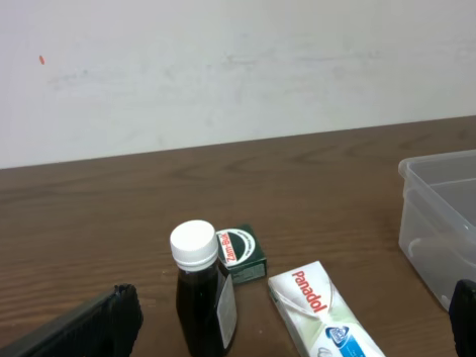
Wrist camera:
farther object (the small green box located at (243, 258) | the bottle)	The small green box.
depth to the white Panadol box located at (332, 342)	9.1 inches.
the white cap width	1.1 inches.
